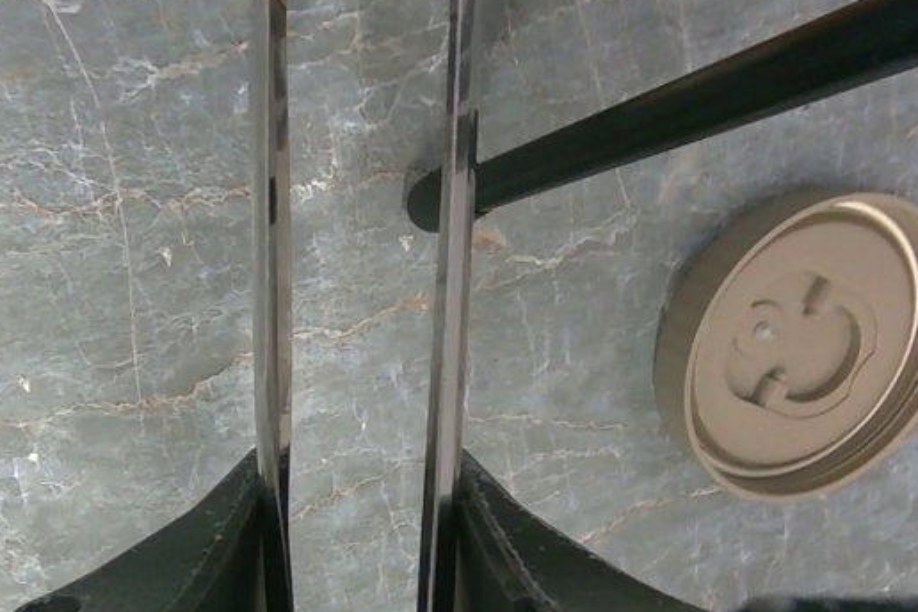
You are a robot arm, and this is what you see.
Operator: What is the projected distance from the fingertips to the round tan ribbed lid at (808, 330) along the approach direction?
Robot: 0.113 metres along the approach axis.
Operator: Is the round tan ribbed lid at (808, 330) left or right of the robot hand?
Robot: Right, as far as I can tell.
